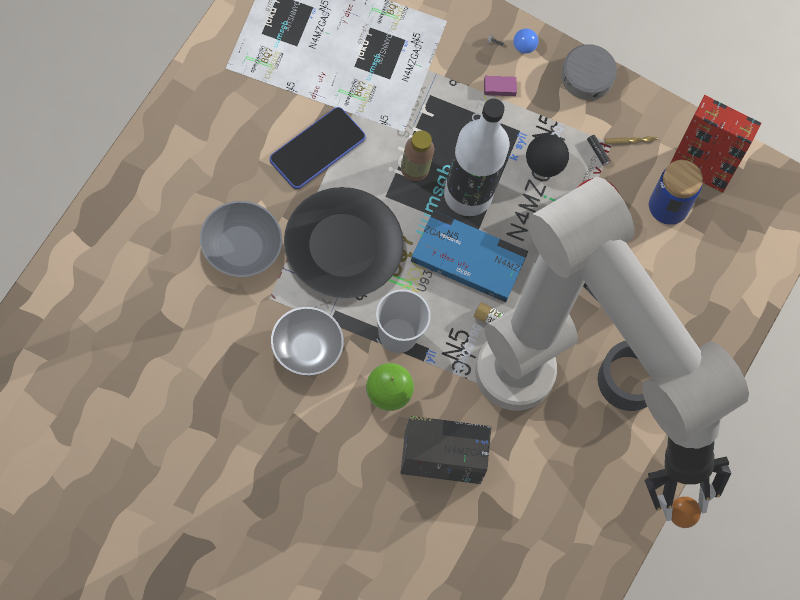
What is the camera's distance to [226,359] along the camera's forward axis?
3229 mm

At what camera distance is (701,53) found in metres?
4.306

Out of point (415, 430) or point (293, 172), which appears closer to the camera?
point (415, 430)

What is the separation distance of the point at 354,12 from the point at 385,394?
0.662 m

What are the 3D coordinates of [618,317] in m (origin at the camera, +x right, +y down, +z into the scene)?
(0.273, 0.022, 2.717)

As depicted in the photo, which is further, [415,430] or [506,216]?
[506,216]

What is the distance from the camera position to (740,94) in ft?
14.047

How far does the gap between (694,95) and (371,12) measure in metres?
1.025

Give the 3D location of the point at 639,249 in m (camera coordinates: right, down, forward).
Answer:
(0.369, -0.078, 3.355)

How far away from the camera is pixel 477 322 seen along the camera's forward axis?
3.287m

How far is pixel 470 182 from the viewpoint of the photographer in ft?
10.612

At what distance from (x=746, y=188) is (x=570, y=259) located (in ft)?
2.659

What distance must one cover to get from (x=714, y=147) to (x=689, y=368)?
2.206 feet

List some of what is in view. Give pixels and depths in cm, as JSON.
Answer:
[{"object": "ball", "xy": [685, 512], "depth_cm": 290.8}, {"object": "can", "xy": [588, 72], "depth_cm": 341.8}]

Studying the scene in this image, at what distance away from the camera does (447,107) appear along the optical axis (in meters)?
3.412

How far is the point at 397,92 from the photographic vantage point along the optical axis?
3.413 metres

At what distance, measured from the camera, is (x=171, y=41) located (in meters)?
4.208
